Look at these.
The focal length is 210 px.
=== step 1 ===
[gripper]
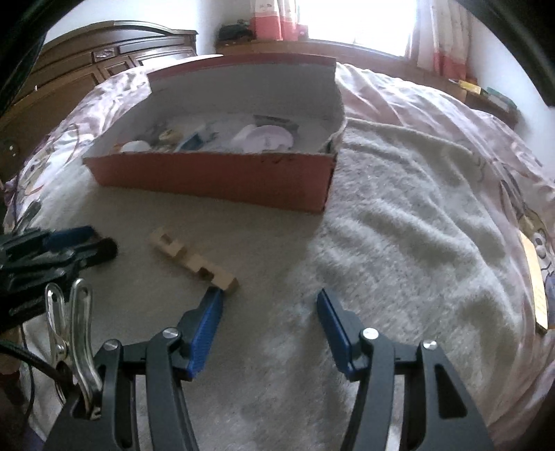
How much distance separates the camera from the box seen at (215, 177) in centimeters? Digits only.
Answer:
14.8
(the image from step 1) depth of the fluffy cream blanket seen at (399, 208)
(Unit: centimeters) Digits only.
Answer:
15.7
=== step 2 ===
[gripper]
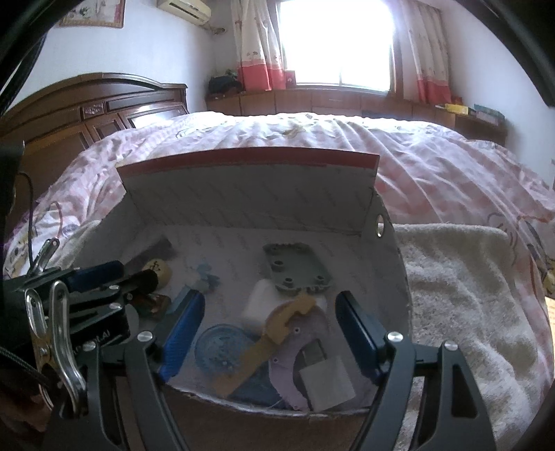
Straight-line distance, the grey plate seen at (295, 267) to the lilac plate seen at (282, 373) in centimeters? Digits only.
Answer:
7.9
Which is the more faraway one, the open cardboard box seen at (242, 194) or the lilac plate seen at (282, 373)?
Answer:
open cardboard box
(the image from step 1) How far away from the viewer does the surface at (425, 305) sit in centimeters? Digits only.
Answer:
10.9
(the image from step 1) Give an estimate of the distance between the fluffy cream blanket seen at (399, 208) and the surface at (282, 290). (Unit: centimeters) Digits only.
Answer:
12.2
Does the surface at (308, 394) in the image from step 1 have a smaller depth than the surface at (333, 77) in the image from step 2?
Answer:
Yep.
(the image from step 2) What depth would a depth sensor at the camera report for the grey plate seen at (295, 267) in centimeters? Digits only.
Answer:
15.9
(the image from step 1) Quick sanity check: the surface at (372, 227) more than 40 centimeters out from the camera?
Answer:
Nope.
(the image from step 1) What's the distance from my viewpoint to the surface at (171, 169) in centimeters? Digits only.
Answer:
14.9
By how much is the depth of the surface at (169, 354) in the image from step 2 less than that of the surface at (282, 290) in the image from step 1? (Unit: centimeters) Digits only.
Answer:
6.0
